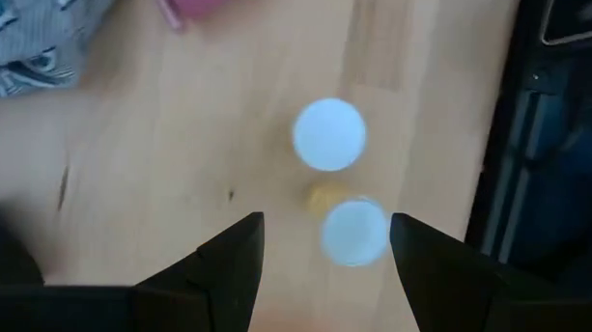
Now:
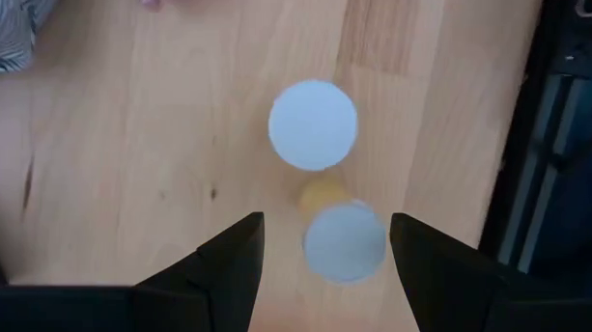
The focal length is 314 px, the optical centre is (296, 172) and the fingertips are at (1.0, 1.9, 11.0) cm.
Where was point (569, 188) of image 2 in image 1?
[540, 187]
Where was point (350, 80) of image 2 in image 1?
[352, 96]
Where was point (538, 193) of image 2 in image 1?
[514, 191]
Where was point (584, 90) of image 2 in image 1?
[550, 104]
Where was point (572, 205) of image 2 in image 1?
[543, 201]
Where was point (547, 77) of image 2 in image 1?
[518, 93]
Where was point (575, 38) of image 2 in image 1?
[540, 60]
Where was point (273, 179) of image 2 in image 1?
[286, 182]
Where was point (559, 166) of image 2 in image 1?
[531, 168]
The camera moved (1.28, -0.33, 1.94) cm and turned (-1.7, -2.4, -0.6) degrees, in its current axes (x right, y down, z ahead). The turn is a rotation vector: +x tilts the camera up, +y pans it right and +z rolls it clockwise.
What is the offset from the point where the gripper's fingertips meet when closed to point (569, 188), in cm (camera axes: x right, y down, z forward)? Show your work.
Same point in image 1: (540, 187)
Lens distortion: small
With the camera's turn undone = (540, 187) rotated by (1.7, 2.4, 0.6) degrees = (561, 181)
Shift in x = 561 - 569 = -8 px, too small to triangulate
Depth ≈ 16.4 cm
Right of the camera ≈ 14.5 cm
Down from the camera ≈ 0.9 cm
Offset = (right, down, depth) - fingertips = (14.5, 0.9, 16.4) - (1.0, 1.9, 11.0) = (13.5, -1.0, 5.4) cm
Between the fingers? no
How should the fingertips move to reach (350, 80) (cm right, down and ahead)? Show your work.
Same point in image 1: (352, 96)
Lens distortion: small
With the camera's turn undone = (352, 96) rotated by (1.7, 2.4, 0.6) degrees = (367, 86)
Shift in x = 367 - 350 = 17 px
Pixels from centre = 367 - 296 = 71 px
Depth = (focal length · move right - pixels from centre · move ahead) / shift = (314 · 1.28 - 71 · 1.94) / 17 = (401.92 - 137.74) / 17 = 264.18 / 17 = 15.5 cm
Right of the camera = (x - centre x) · depth / focal length = (350 - 296) · 15.5 / 314 = 2.7 cm
Down from the camera = (y - centre y) · depth / focal length = (80 - 172) · 15.5 / 314 = -4.5 cm
Offset = (right, down, depth) - fingertips = (2.7, -4.5, 15.5) - (1.0, 1.9, 11.0) = (1.7, -6.4, 4.5) cm
Between the fingers? no
